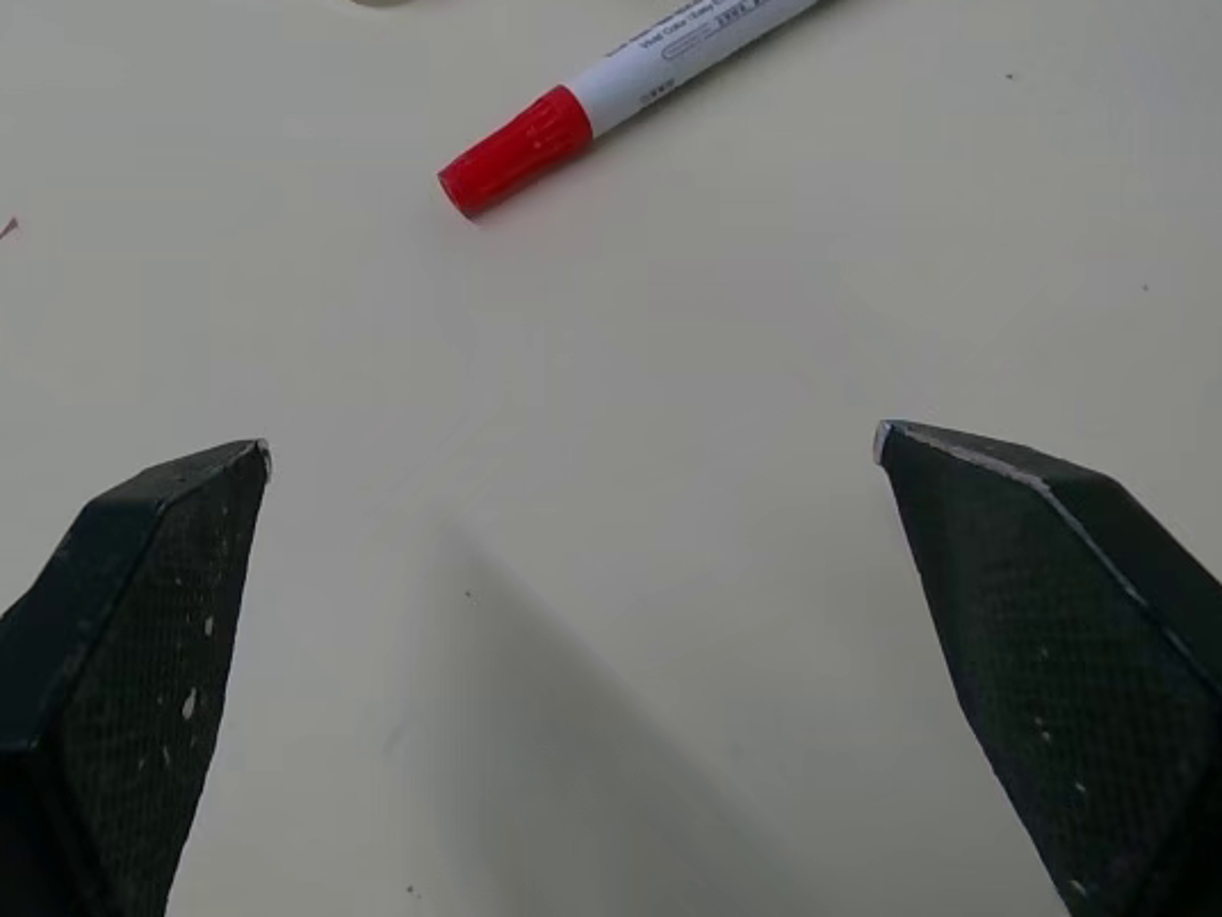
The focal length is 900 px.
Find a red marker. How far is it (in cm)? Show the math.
Location: (705, 39)
Endpoints: (681, 7), (716, 65)
Apparent size = sqrt((716 - 681)^2 + (65 - 7)^2) = 68 px
Actual size: about 1.5 cm
Distance from the camera = focal length * actual size / apparent size = 900 * 1.5 / 68 = 19.9 cm
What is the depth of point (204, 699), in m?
0.08
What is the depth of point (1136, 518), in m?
0.07
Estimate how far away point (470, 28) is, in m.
0.23
